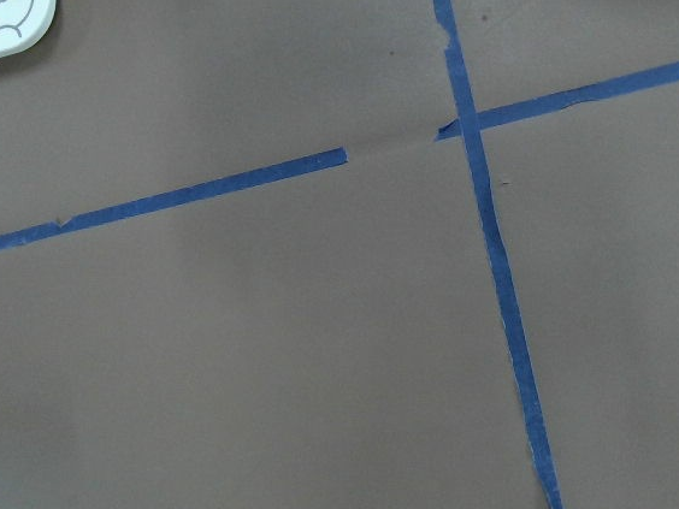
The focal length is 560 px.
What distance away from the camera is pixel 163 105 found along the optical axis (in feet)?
1.16

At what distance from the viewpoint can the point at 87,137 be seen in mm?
366

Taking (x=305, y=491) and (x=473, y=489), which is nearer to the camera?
(x=473, y=489)

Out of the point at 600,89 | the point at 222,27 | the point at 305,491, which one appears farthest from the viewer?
the point at 222,27

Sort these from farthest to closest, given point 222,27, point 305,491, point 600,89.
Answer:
point 222,27
point 305,491
point 600,89

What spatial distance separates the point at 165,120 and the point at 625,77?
0.27 m

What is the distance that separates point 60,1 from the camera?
1.233 ft

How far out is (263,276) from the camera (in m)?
0.34

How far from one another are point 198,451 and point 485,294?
0.20 metres

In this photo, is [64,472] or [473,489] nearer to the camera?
[473,489]

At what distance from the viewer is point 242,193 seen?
1.116 feet

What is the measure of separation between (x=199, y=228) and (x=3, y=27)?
20.2 cm

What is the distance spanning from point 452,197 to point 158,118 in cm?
19.1

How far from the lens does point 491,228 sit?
1.005 ft

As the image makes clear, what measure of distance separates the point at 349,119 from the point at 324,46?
4.8 centimetres

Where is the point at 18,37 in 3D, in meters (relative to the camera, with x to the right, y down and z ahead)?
(-0.216, -0.146, 0.376)

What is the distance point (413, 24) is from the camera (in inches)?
12.65

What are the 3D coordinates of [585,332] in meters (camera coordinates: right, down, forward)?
(0.130, 0.041, 0.293)

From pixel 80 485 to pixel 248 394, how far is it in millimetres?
128

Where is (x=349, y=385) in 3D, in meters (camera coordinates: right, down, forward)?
(0.006, 0.075, 0.320)

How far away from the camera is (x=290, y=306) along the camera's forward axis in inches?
12.99

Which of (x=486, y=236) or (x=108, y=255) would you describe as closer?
(x=486, y=236)

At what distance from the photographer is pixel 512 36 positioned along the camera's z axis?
309mm
